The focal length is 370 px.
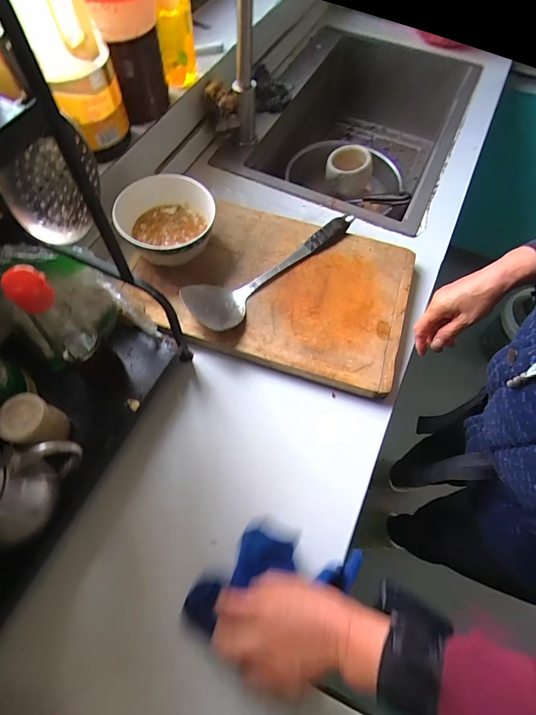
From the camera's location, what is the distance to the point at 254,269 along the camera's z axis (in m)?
0.608

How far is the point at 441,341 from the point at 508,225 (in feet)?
3.092

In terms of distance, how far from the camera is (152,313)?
0.563 m

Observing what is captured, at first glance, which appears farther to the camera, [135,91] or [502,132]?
[502,132]

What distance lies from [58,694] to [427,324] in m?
0.607

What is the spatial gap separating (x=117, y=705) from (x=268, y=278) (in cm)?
57.1

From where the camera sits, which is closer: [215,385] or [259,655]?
[259,655]

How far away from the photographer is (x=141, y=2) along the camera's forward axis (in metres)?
0.551

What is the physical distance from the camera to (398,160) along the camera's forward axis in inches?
45.41

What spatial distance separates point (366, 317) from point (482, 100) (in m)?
0.802

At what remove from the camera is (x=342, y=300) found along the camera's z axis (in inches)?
23.39

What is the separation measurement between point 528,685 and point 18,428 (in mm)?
528

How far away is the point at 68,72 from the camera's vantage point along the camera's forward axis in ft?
1.617

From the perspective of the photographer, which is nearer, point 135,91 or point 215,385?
point 215,385

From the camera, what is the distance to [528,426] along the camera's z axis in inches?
9.71

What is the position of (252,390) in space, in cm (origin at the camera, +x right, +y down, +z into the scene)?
(-2.3, 4.9, 54.7)

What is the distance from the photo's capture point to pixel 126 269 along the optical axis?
16.63 inches

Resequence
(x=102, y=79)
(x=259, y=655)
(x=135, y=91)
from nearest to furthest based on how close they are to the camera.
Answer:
(x=259, y=655) < (x=102, y=79) < (x=135, y=91)

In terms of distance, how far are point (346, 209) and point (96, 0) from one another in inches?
19.67

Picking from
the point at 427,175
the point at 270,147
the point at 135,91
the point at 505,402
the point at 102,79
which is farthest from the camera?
the point at 270,147

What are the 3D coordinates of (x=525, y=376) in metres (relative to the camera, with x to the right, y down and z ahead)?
(0.175, 0.013, 0.249)

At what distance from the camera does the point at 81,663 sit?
0.414 m

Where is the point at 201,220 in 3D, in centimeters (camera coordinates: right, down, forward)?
(-11.0, -22.7, 60.6)
